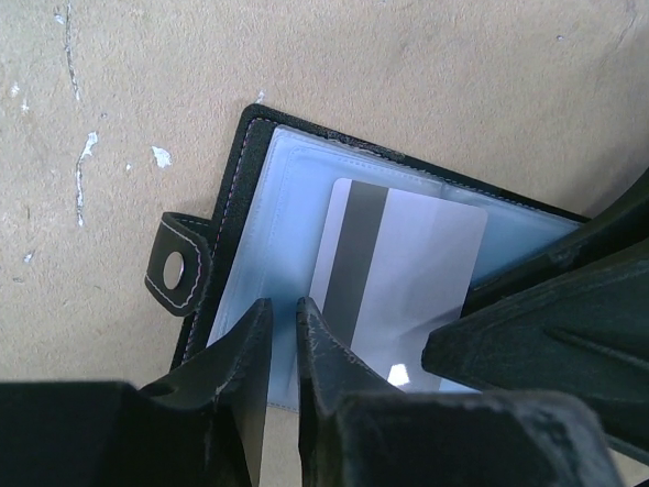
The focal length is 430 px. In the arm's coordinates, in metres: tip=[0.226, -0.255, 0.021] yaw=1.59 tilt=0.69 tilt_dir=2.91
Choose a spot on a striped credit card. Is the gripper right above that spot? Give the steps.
Striped credit card: at (398, 251)
Spot straight below the gripper: (282, 304)
Gap right in the picture ≈ 0.040 m
Gap up in the picture ≈ 0.019 m
Picture right, in the arm's axes = (cos(yaw), sin(yaw)) = (cos(1.59), sin(1.59)) = (-0.019, 1.000)
Picture up, in the arm's axes = (-sin(yaw), cos(yaw)) = (-1.000, -0.019)
Move = gap right · picture right + gap up · picture up = 0.040 · (-0.019, 1.000) + 0.019 · (-1.000, -0.019) = (-0.020, 0.040) m
Goal = tip + move = (0.226, -0.255) + (-0.020, 0.040) = (0.206, -0.215) m
Distance to move = √((-0.020)² + 0.040²) = 0.045 m
Lined up (within 0.02 m)? 0.045 ≥ 0.02, so no
